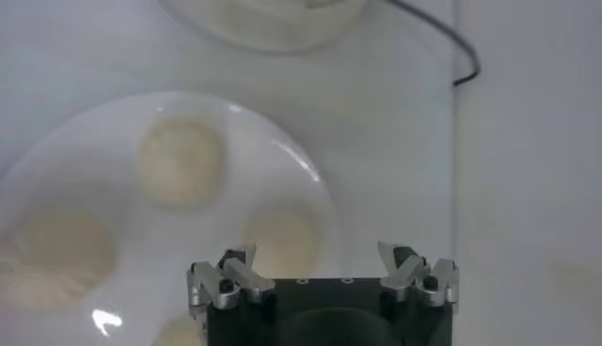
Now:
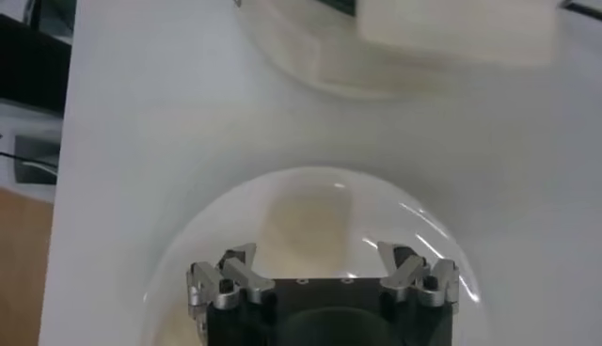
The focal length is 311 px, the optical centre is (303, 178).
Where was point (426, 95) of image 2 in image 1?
[302, 54]
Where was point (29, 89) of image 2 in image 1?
out of view
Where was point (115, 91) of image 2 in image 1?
out of view
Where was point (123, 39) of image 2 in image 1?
out of view
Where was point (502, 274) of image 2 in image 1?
[356, 207]
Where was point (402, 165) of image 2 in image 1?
[277, 108]
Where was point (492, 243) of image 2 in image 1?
[349, 181]
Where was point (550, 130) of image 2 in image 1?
[395, 98]
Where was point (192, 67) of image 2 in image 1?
out of view
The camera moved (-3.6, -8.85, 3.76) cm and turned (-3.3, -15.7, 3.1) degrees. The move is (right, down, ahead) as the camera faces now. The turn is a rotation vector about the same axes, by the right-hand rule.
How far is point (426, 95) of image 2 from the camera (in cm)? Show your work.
Match in image 1: (302, 54)
Lens distortion: small
With the camera's turn undone = (302, 54) rotated by (3.3, 15.7, -3.1) degrees = (383, 26)
Parallax in y = 26 − 95 = -69 px
Pixels from centre = 26 − 178 = -152 px
Depth = (focal length × move down − pixels from centre × move ahead) ÷ parallax = (311 × (-8.85) − (-152) × 3.76) ÷ (-69) = (-2752.35 − (-571.52)) ÷ (-69) = -2180.83 ÷ (-69) = 31.6 cm
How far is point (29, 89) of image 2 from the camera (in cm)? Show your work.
Match in image 1: out of view, so can't triangulate
Depth by eye ≈ 64.8 cm
